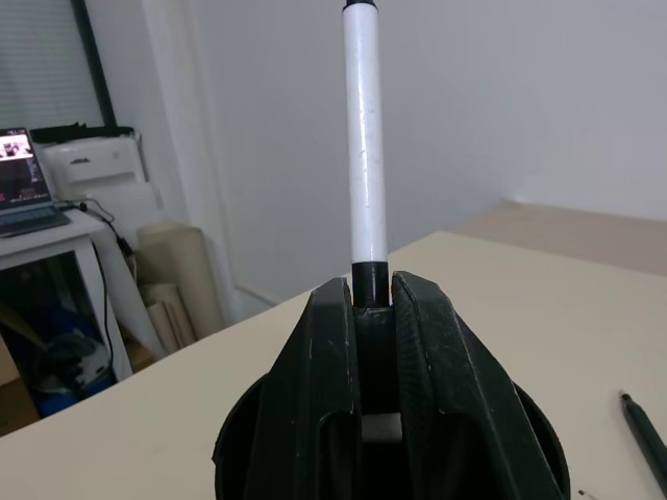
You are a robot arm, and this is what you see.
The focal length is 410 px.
(1) How much more depth does point (230, 334) have than point (505, 382)?
(A) 15.3 cm
(B) 59.4 cm
(C) 7.7 cm
(D) 30.1 cm
Solution: D
(2) please estimate depth for point (54, 154)
(A) 57.6 cm
(B) 118.7 cm
Solution: B
(3) Who is nearer to the camera, point (215, 218) or point (436, 316)?
(A) point (436, 316)
(B) point (215, 218)
Solution: A
(4) Is distance camera to point (330, 334) smaller than 3 cm?
(A) No
(B) Yes
Solution: A
(5) Tell me the distance from the viewpoint to point (213, 341).
(A) 19.2 cm
(B) 66.1 cm
(C) 35.6 cm
Solution: C
(6) Between point (215, 218) and point (54, 154), how far is it?
(A) 99.9 cm
(B) 48.7 cm
Solution: B
